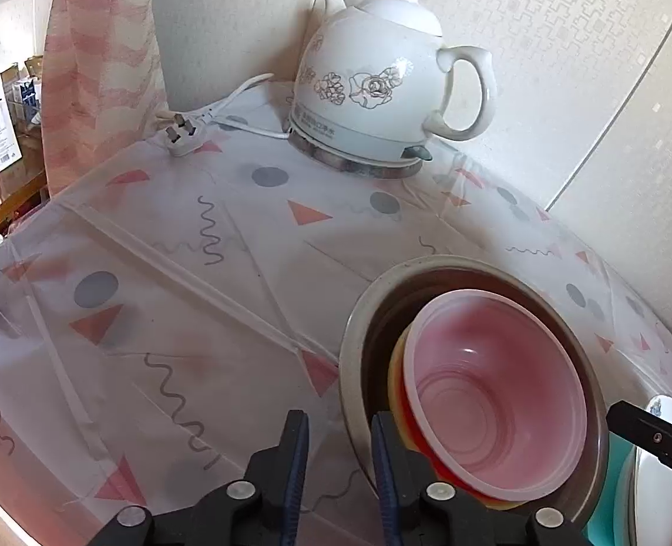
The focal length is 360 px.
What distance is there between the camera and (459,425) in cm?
18.9

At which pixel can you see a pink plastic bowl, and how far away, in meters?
(498, 405), 0.199 meters

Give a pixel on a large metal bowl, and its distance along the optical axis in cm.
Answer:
[358,339], 15.8 cm

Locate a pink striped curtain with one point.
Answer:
[105,35]

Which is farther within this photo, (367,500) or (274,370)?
(274,370)

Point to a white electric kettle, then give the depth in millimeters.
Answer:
(375,86), 274 millimeters

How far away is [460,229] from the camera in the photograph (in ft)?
1.070

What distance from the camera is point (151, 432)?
0.491 ft

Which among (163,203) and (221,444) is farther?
(163,203)

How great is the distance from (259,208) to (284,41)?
0.319 m

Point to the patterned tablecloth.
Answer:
(153,293)

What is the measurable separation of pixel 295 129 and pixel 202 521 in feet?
1.134

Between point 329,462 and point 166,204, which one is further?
point 166,204

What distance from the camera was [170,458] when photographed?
0.473 feet

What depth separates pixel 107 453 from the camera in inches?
5.31

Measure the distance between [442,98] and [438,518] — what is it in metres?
0.326

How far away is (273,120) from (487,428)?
0.354m

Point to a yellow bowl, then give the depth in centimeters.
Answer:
(399, 380), 15.0 centimeters

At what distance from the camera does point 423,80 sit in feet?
0.901

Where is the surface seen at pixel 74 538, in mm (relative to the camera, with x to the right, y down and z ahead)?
(-124, 116, 99)

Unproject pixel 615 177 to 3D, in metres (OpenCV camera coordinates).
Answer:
(0.360, -0.141, 0.355)

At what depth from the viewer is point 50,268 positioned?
190mm

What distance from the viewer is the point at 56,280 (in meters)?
0.186
